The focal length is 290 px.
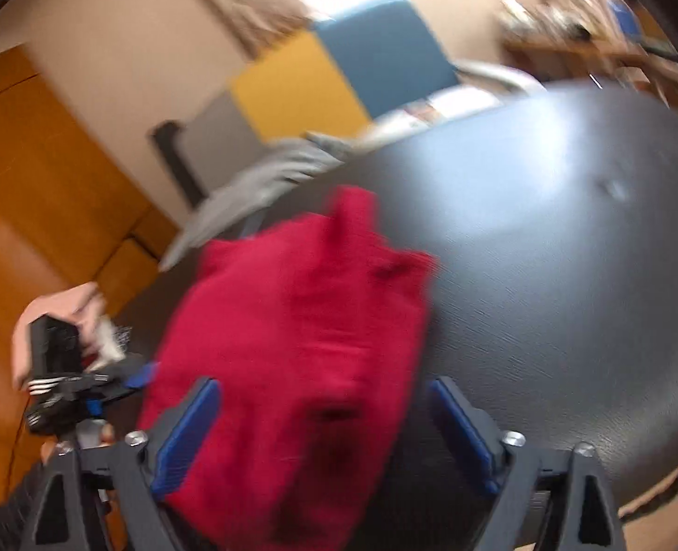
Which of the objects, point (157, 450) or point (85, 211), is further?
point (85, 211)

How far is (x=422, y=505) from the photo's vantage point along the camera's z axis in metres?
0.10

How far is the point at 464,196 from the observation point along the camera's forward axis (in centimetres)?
25.2

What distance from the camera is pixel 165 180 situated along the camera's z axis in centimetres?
135.1

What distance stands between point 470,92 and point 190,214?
1.53 m

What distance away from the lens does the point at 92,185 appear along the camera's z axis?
1.02m

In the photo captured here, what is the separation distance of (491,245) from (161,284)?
71.7cm

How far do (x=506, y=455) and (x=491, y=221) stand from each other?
7.75 inches

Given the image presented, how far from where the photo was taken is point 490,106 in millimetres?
377

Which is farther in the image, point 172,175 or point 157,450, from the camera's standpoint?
point 172,175

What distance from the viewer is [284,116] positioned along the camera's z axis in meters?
0.93

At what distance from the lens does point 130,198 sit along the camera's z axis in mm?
1259

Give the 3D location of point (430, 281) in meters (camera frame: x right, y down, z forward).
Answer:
(0.068, 0.004, 0.204)

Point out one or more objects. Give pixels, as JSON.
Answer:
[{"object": "orange wooden door", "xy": [26, 195]}]

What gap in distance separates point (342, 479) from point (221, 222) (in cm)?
92.5

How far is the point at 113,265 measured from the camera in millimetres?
1060

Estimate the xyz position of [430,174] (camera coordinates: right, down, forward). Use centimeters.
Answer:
(10.9, -11.9, 31.1)

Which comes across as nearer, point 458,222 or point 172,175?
point 458,222
